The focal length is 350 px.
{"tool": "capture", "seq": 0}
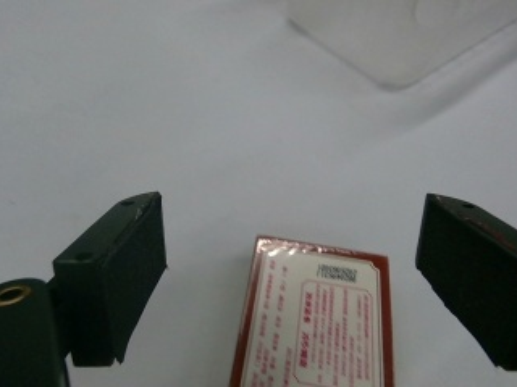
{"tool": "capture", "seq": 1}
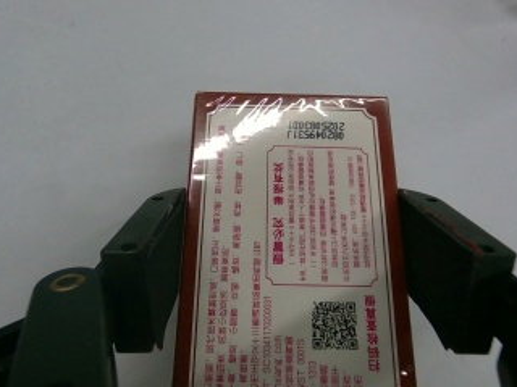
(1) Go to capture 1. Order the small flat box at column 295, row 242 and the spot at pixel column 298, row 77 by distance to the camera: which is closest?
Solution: The small flat box at column 295, row 242.
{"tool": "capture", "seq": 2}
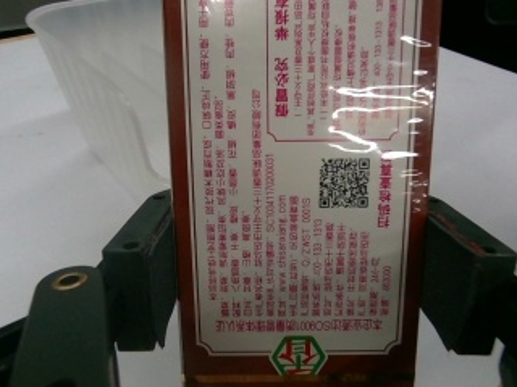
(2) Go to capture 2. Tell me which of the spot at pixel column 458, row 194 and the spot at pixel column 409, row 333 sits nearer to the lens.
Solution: The spot at pixel column 409, row 333.
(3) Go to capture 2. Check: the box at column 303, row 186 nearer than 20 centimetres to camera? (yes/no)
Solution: Yes.
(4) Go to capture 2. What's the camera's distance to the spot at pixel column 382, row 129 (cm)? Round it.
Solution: 7 centimetres.
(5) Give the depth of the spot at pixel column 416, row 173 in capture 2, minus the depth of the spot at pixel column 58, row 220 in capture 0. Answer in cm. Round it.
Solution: -11 centimetres.
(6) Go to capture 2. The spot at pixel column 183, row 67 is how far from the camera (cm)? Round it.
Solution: 7 centimetres.
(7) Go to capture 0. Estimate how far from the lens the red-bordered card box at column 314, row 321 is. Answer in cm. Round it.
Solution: 13 centimetres.
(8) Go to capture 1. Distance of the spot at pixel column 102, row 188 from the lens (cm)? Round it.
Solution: 13 centimetres.
